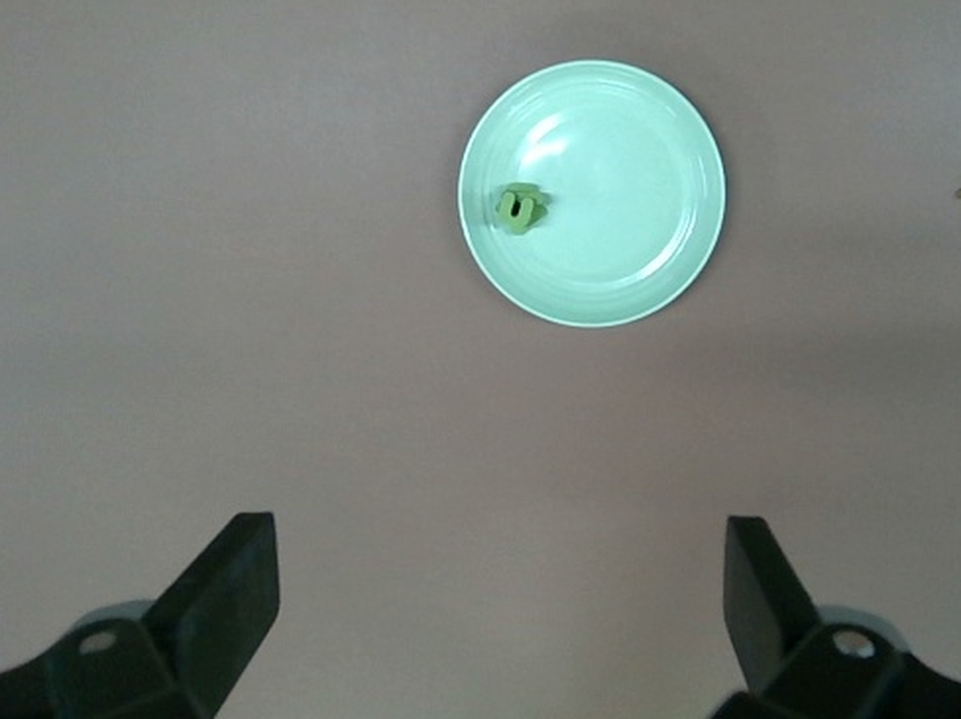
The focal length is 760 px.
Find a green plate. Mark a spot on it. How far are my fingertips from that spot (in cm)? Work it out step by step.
Where the fingertips would meet: at (500, 559), depth ≈ 16.4 cm
Green plate: at (623, 156), depth ≈ 58.5 cm
Forward = object depth − fingertip depth = 58.5 − 16.4 = 42.1 cm
Right of the fingertips ≈ 6.8 cm
Down from the fingertips ≈ -15.1 cm
Straight-line distance = √(forward² + right² + down²) = √(42.1² + 6.8² + (-15.1)²) = 45.2 cm
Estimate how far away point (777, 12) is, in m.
0.561
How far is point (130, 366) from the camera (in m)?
0.657
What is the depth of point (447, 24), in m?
0.587
